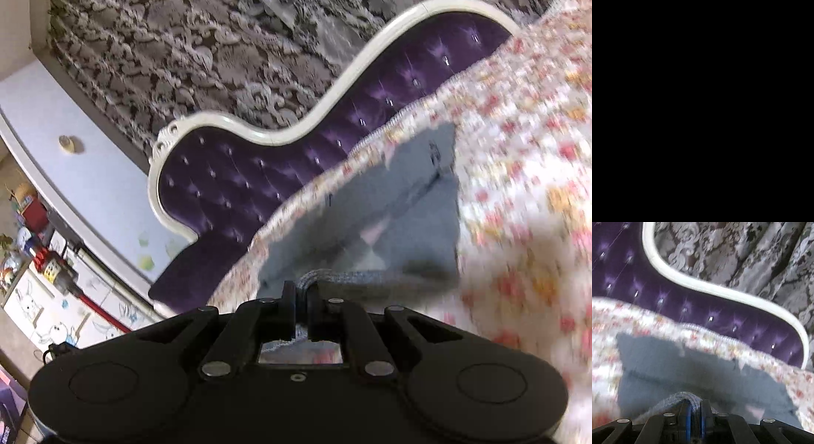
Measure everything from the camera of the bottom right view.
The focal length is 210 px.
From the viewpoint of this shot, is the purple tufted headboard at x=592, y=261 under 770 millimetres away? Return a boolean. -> True
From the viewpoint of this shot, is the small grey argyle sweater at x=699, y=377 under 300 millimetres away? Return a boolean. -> False
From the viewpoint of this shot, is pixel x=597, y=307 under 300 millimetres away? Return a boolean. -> False
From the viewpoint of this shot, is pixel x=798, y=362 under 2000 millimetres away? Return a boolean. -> True
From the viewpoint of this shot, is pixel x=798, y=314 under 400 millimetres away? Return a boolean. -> False
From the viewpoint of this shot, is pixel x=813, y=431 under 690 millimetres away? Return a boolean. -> True
